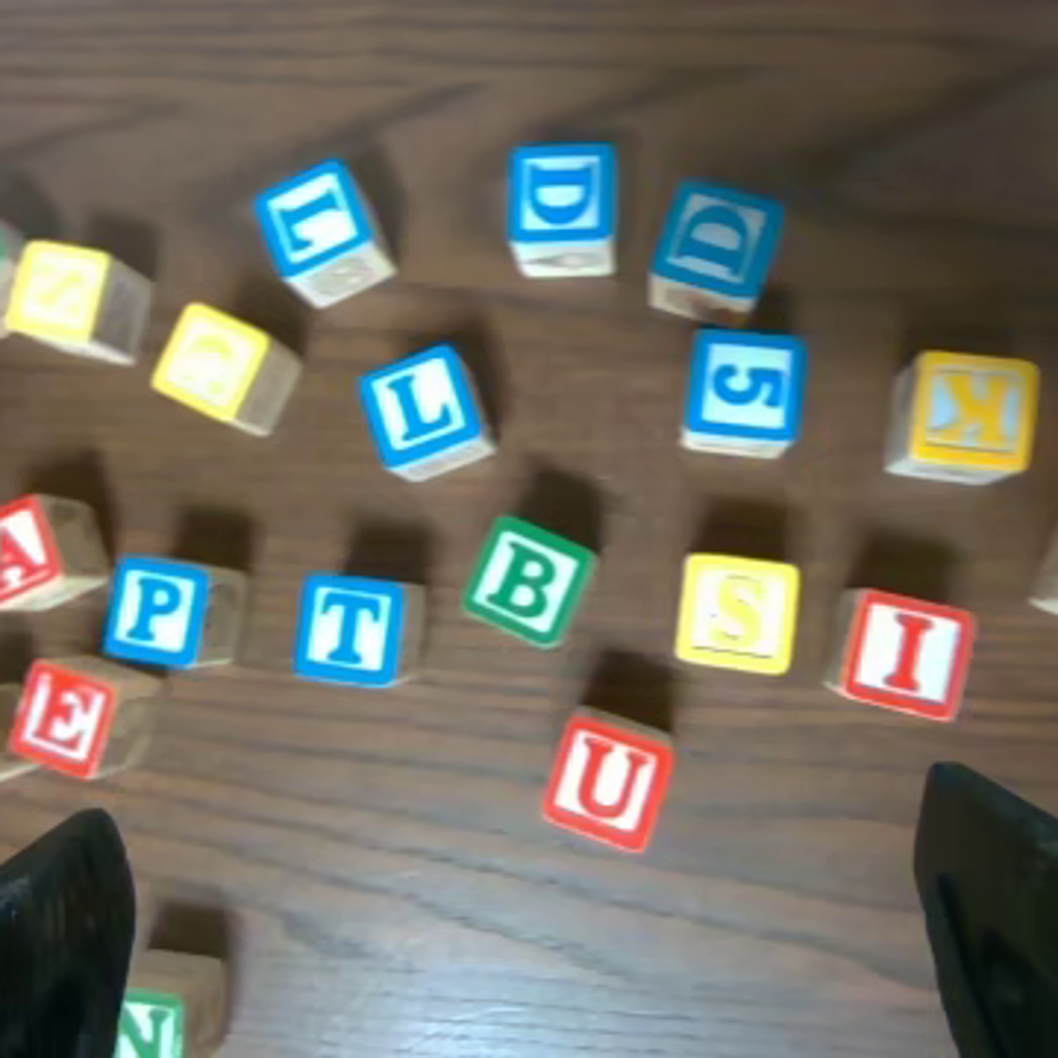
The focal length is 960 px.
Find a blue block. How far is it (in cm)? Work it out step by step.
Location: (348, 636)
Opposite edges: (347, 684), (361, 576)
Size in the image = √((361 − 347)² + (684 − 576)²) = 109 px
Physical size ≈ 3.2 cm
Distance from the camera = focal length × physical size / size in the image = 960 × 3.2 / 109 = 28.2 cm
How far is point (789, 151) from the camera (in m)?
0.30
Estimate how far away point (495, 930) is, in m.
0.29
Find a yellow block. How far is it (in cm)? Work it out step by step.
Location: (742, 589)
Opposite edges: (679, 607), (793, 620)
Size in the image = √((793 − 679)² + (620 − 607)²) = 115 px
Physical size ≈ 3.1 cm
Distance from the camera = focal length × physical size / size in the image = 960 × 3.1 / 115 = 25.9 cm
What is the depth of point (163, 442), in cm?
32.7
